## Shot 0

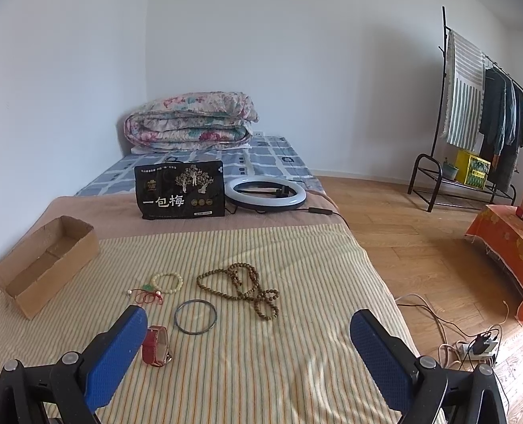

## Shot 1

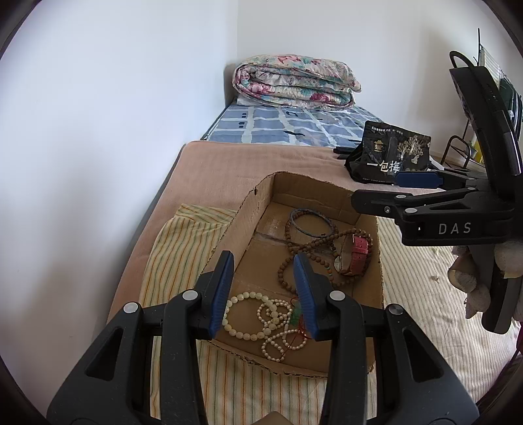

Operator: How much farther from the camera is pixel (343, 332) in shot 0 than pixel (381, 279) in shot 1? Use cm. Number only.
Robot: 16.2
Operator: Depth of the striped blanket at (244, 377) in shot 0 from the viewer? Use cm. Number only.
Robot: 26.9
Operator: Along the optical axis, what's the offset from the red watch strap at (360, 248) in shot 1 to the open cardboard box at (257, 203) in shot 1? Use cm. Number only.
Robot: 8.2
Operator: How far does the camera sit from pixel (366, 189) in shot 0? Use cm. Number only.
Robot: 181.1
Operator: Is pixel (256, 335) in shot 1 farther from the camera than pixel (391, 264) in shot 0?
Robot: nope
